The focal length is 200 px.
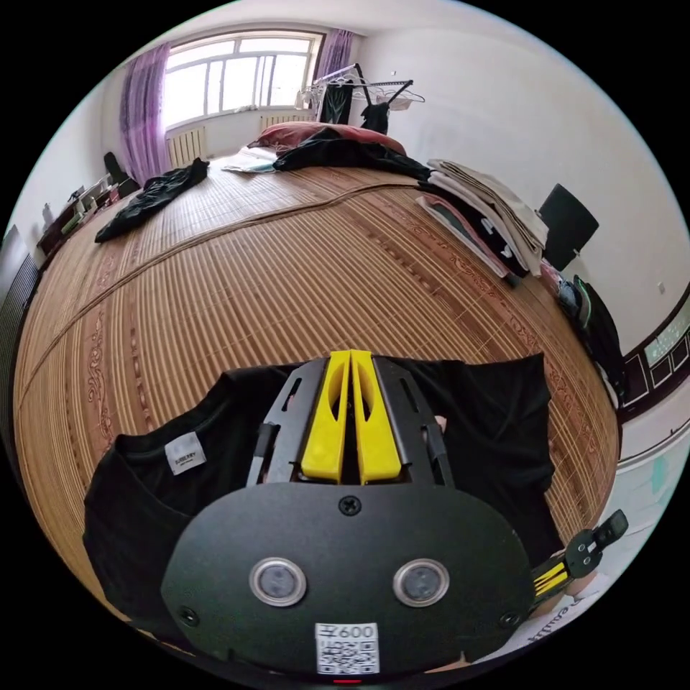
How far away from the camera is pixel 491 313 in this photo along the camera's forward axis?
375mm

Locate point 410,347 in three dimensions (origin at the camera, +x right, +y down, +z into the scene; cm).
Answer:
(10.1, -0.9, 33.5)

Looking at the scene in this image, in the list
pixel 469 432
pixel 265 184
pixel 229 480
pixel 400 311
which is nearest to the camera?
pixel 229 480

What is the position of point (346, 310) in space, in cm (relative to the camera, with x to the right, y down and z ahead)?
(-0.6, -7.2, 34.1)

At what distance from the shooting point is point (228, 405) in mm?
225

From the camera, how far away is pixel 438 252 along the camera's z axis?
42.8cm

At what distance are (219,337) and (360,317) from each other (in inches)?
9.03

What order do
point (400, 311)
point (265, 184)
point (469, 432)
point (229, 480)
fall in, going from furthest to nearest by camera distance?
point (265, 184) → point (400, 311) → point (469, 432) → point (229, 480)

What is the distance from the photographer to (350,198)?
1.613ft

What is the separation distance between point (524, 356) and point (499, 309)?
0.395ft

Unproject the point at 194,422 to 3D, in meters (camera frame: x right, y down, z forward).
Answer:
(-0.203, 0.092, 0.208)

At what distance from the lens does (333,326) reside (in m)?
0.320

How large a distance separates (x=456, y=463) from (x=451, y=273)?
386 mm

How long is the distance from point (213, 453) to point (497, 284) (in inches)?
25.99

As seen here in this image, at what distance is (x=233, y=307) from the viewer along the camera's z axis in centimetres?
29.6

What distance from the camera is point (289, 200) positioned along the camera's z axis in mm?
470

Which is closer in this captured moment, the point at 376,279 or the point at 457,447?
the point at 457,447

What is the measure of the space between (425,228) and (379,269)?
22.1 cm

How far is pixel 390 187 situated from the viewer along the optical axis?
54.2 centimetres

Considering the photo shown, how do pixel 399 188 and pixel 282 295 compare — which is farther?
pixel 399 188

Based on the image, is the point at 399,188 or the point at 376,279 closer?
the point at 376,279

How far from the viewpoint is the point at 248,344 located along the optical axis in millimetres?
277

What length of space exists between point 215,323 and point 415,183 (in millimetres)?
828
